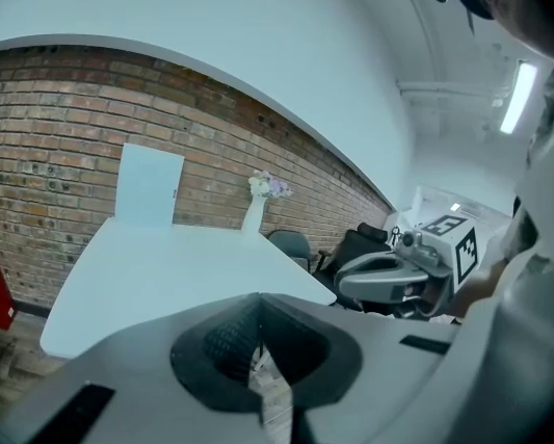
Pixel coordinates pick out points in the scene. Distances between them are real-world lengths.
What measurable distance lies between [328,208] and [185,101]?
1318mm

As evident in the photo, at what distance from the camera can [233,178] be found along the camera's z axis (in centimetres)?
78.1

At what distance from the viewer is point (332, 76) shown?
74.7 centimetres

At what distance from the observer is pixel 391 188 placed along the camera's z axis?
203.3 cm

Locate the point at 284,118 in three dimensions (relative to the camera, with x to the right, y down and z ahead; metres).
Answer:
(0.054, -0.611, 0.822)

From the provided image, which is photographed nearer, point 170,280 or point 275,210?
point 170,280

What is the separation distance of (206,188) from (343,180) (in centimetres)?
122.0

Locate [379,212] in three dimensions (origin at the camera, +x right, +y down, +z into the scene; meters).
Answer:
(1.736, -0.143, 2.446)

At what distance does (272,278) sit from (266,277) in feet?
0.08

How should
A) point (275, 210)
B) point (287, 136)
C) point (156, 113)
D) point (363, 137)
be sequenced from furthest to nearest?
point (363, 137), point (275, 210), point (287, 136), point (156, 113)

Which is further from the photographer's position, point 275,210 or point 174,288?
point 275,210

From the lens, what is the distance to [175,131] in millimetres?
533

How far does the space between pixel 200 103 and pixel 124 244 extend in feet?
2.16

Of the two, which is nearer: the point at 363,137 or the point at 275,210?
the point at 275,210

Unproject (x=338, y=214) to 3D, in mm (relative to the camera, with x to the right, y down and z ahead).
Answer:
(625, -71, 1568)

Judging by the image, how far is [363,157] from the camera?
48.92 inches

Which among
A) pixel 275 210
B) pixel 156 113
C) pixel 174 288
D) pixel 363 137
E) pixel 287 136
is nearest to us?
pixel 174 288

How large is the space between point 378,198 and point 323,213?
140.1 centimetres

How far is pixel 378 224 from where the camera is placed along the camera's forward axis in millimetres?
2628

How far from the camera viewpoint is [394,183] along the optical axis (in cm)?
207.0

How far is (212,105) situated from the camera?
0.58m

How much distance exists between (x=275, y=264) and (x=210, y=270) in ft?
0.96

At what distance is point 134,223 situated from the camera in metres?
0.51
